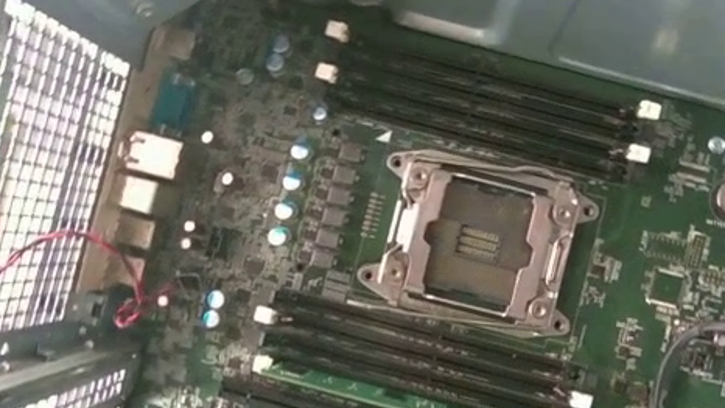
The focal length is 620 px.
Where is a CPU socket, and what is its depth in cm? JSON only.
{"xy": [481, 234], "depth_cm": 29.4}
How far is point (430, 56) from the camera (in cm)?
29.7
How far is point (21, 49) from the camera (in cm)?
19.8
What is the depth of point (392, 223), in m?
0.295
